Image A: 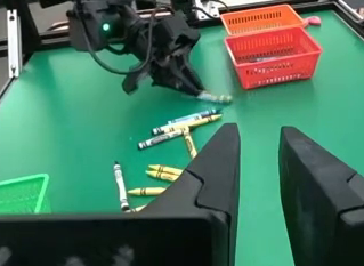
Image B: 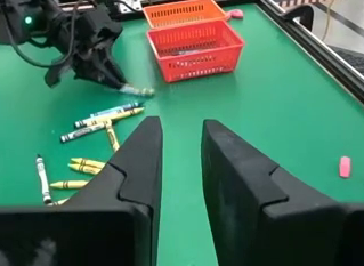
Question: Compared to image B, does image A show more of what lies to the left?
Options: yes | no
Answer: yes

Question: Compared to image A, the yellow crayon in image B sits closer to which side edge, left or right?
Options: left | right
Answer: left

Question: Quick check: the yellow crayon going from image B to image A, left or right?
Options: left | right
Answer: right

